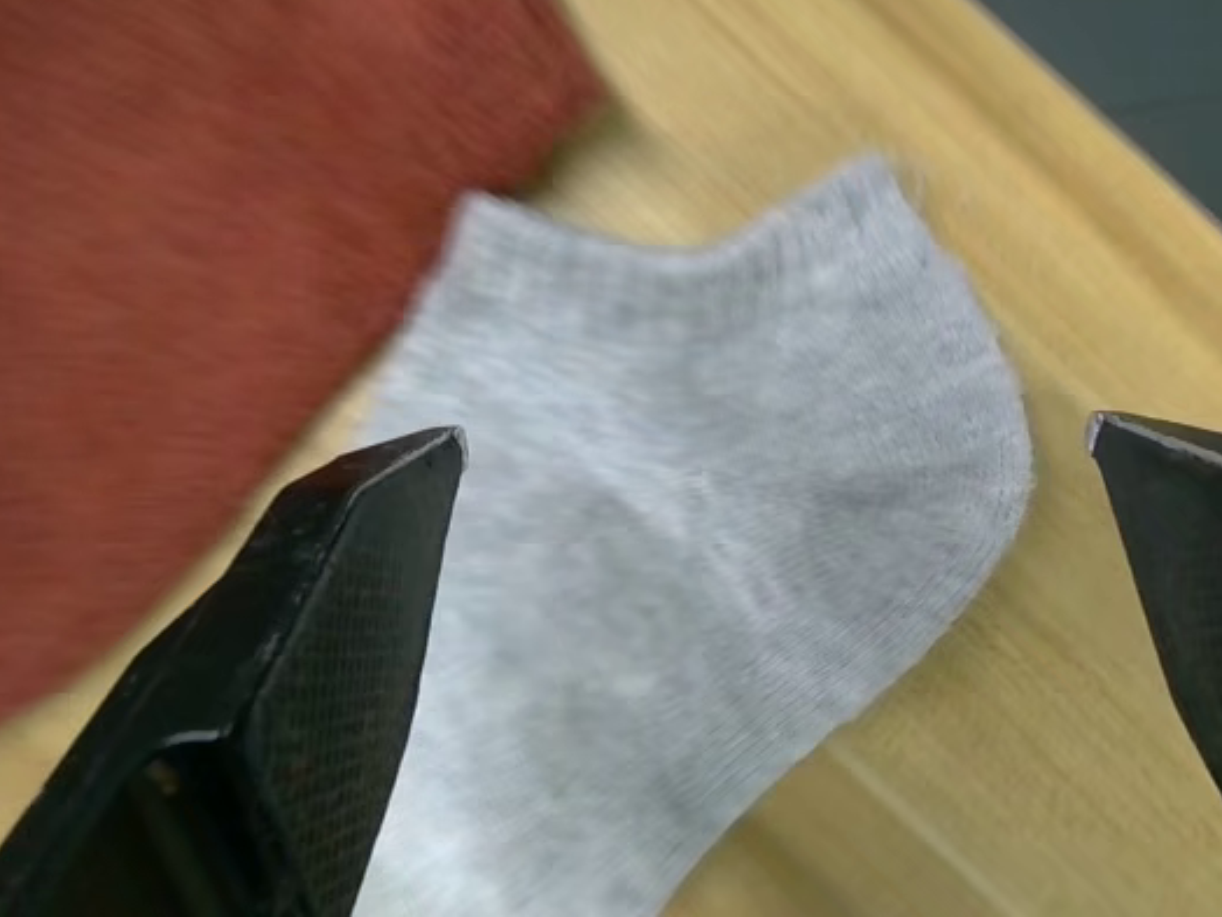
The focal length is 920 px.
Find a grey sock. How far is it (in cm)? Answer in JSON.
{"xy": [703, 547], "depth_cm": 14.3}
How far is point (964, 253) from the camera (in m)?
0.153
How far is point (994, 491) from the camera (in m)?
0.144
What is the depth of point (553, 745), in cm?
13.8
